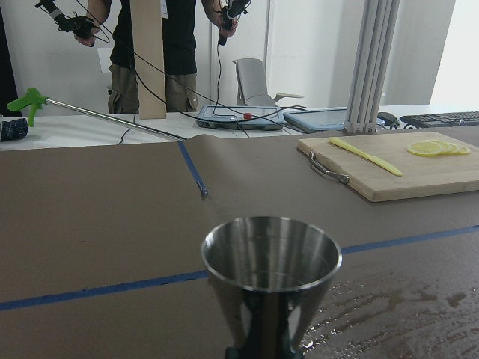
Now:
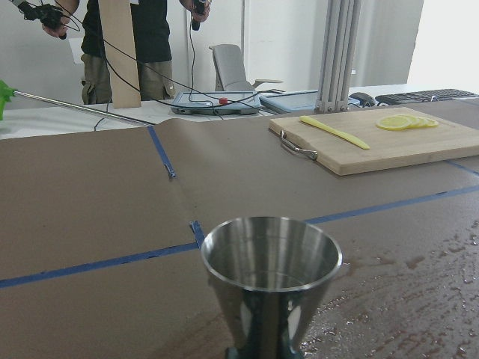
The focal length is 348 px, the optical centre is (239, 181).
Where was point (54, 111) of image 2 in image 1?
[83, 120]
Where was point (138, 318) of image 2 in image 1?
[180, 343]
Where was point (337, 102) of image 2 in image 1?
[366, 124]
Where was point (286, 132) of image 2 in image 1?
[315, 153]
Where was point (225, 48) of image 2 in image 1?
[248, 62]
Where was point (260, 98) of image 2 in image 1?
[284, 114]
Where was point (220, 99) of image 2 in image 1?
[244, 114]
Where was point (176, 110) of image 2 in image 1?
[201, 123]
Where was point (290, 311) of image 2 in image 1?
moved
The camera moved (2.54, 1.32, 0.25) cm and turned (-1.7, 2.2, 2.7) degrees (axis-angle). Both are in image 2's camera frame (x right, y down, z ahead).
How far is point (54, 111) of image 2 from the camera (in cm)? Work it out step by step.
In image 1: (83, 120)
Lens distortion: small
Corrected for the turn = (83, 120) rotated by (1.7, -2.2, -2.7) degrees = (63, 116)
Disparity in x = 63 − 54 = 9 px, too small to triangulate
Depth by eye ≈ 115.7 cm
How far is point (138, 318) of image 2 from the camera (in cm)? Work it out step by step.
In image 1: (180, 343)
Lens distortion: small
Corrected for the turn = (180, 343) rotated by (1.7, -2.2, -2.7) degrees = (174, 335)
Disparity in x = 174 − 138 = 36 px
Pixels from centre = 174 − 239 = -65 px
Depth = (focal length × move right − pixels from centre × move ahead) ÷ disparity = (348 × 2.54 − (-65) × 0.25) ÷ 36 = (883.92 − (-16.25)) ÷ 36 = 900.17 ÷ 36 = 25.0 cm
